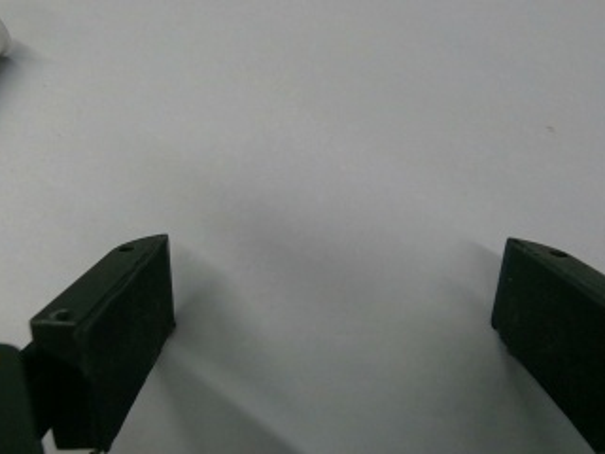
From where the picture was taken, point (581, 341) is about 6.5 cm away.
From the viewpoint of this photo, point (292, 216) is 11.6 cm away.
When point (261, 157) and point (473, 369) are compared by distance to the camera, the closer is point (473, 369).
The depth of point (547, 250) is 7.9 cm.
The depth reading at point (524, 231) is 11.5 cm.
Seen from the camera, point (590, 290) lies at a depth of 6.4 cm.
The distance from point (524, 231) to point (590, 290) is 5.5 cm.
